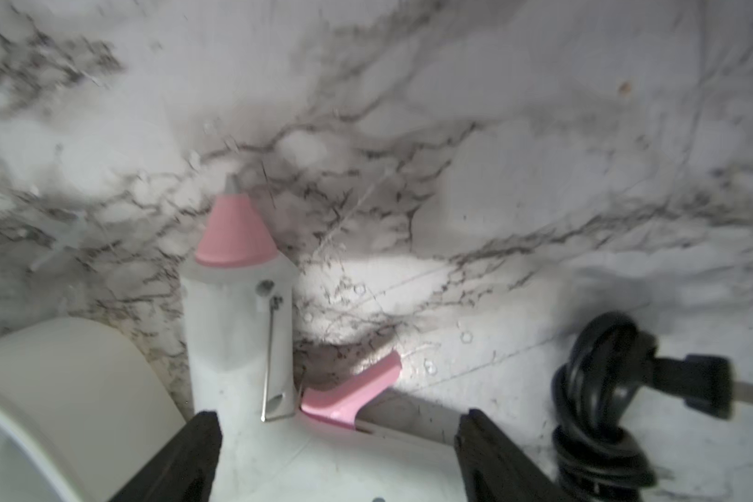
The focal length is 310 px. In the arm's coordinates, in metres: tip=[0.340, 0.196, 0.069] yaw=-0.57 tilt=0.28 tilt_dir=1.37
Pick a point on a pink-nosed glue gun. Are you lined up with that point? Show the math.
Pink-nosed glue gun: at (302, 457)
Going straight down, the gripper lands at: (354, 342)
Error right in the image ≈ -0.020 m
Error up in the image ≈ -0.036 m
Image right, in the arm's axes = (cos(yaw), sin(yaw)) = (cos(-0.57), sin(-0.57)) = (0.842, -0.540)
Image up, in the arm's axes = (-sin(yaw), cos(yaw)) = (0.540, 0.842)
Move = error right × image right + error up × image up = -0.020 × (0.842, -0.540) + (-0.036) × (0.540, 0.842) = (-0.036, -0.020) m
Target = tip + move = (0.340, 0.196) + (-0.036, -0.020) = (0.304, 0.176) m
Distance to move = √((-0.036)² + (-0.020)²) = 0.041 m
Lined up (within 0.02 m)? 0.041 ≥ 0.02, so no
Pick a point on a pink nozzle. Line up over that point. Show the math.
Pink nozzle: at (237, 243)
Going straight down, the gripper lands at: (354, 342)
Error right in the image ≈ -0.043 m
Error up in the image ≈ 0.048 m
Image right, in the arm's axes = (cos(yaw), sin(yaw)) = (cos(-0.57), sin(-0.57)) = (0.842, -0.540)
Image up, in the arm's axes = (-sin(yaw), cos(yaw)) = (0.540, 0.842)
Move = error right × image right + error up × image up = -0.043 × (0.842, -0.540) + 0.048 × (0.540, 0.842) = (-0.010, 0.064) m
Target = tip + move = (0.340, 0.196) + (-0.010, 0.064) = (0.330, 0.260) m
Distance to move = √((-0.010)² + 0.064²) = 0.065 m
Lined up already (within 0.02 m)? 0.065 ≥ 0.02, so no
